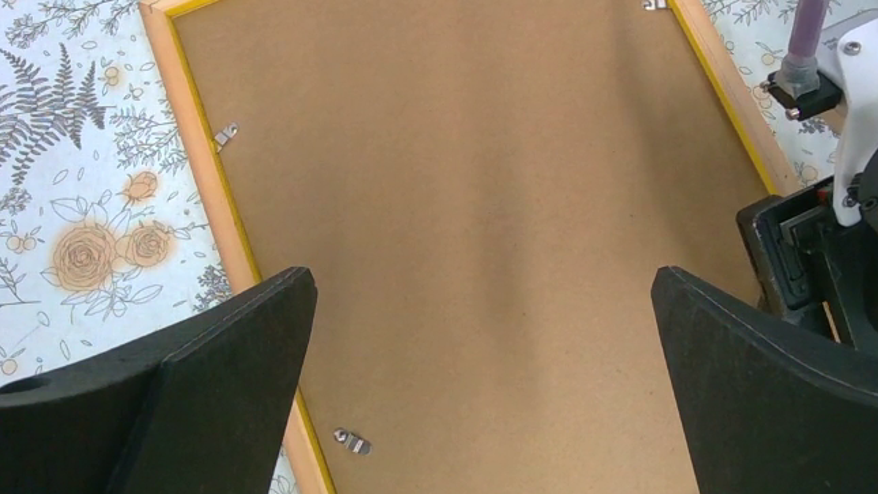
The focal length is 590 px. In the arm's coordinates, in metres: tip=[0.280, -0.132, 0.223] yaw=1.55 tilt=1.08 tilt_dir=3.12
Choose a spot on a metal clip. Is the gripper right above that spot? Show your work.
Metal clip: at (226, 132)
Going straight down, the gripper lands at: (493, 301)
Error right in the image ≈ -0.174 m
Error up in the image ≈ 0.108 m
Image right, in the arm's axes = (cos(yaw), sin(yaw)) = (cos(1.55), sin(1.55)) = (0.021, 1.000)
Image up, in the arm's axes = (-sin(yaw), cos(yaw)) = (-1.000, 0.021)
Move = error right × image right + error up × image up = -0.174 × (0.021, 1.000) + 0.108 × (-1.000, 0.021) = (-0.112, -0.172) m
Goal = tip + move = (0.280, -0.132) + (-0.112, -0.172) = (0.168, -0.304) m
Distance to move = √((-0.112)² + (-0.172)²) = 0.205 m
Lined up (within 0.02 m)? 0.205 ≥ 0.02, so no
